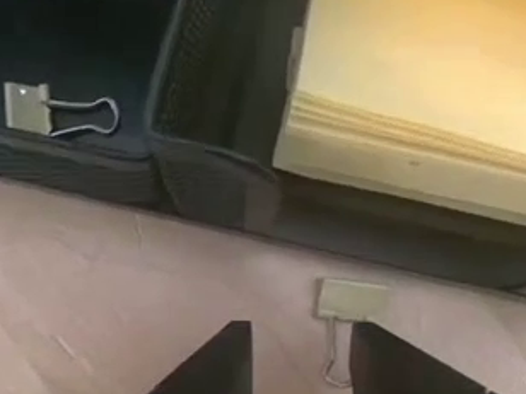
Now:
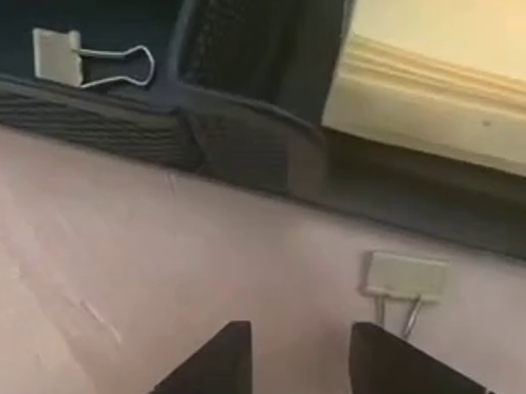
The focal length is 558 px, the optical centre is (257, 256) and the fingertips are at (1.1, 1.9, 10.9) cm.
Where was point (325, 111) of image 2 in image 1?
[274, 155]
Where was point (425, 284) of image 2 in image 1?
[370, 306]
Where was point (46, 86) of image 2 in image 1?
[20, 135]
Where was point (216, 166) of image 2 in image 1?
[179, 205]
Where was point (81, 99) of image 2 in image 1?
[55, 147]
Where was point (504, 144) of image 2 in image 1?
[429, 181]
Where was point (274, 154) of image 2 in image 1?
[233, 194]
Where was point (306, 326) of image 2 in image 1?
[265, 348]
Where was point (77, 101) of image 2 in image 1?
[51, 149]
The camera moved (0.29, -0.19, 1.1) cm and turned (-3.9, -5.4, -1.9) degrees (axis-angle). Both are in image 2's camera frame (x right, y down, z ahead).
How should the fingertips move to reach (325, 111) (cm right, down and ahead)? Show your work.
In image 1: (274, 155)
Lens distortion: small
Without the rotation = (274, 155) rotated by (3.9, 5.4, 1.9) degrees = (332, 116)
Parallax in x = 332 - 325 = 7 px, too small to triangulate
Depth ≈ 9.8 cm
Right of the camera = (x - centre x) · depth / focal length = (325 - 257) · 9.8 / 558 = 1.2 cm
Down from the camera = (y - centre y) · depth / focal length = (111 - 256) · 9.8 / 558 = -2.5 cm
From the fingertips = (right, down, depth) - fingertips = (1.2, -2.5, 9.8) - (1.1, 1.9, 10.9) = (0.1, -4.4, -1.1) cm
Between the fingers? no
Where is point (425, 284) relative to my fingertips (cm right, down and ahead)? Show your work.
In image 1: (370, 306)
Lens distortion: small
Without the rotation = (370, 306) rotated by (3.9, 5.4, 1.9) degrees = (424, 273)
Parallax in y = 273 - 284 = -11 px
Pixels from centre = 273 - 256 = 17 px
Depth = (focal length · move down - pixels from centre · move ahead) / parallax = (558 · (-0.19) - 17 · 1.1) / (-11) = (-106.02 - 18.7) / (-11) = -124.72 / (-11) = 11.3 cm
Right of the camera = (x - centre x) · depth / focal length = (425 - 257) · 11.3 / 558 = 3.4 cm
Down from the camera = (y - centre y) · depth / focal length = (284 - 256) · 11.3 / 558 = 0.6 cm
From the fingertips = (right, down, depth) - fingertips = (3.4, 0.6, 11.3) - (1.1, 1.9, 10.9) = (2.3, -1.3, 0.4) cm
Between the fingers? maybe
